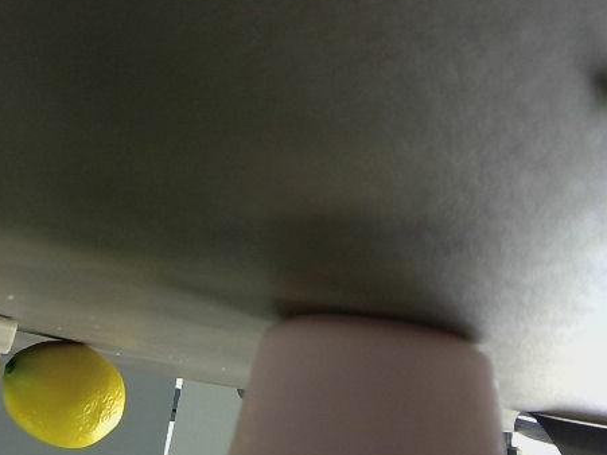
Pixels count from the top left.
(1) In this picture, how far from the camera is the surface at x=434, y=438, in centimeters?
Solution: About 12.2 cm
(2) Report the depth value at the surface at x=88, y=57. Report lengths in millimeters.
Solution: About 46 mm
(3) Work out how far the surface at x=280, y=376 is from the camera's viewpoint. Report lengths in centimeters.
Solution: About 13.2 cm
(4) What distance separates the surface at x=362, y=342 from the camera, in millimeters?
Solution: About 127 mm
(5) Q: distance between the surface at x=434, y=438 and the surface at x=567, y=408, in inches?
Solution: About 7.7 in
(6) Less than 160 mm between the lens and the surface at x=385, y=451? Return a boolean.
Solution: True
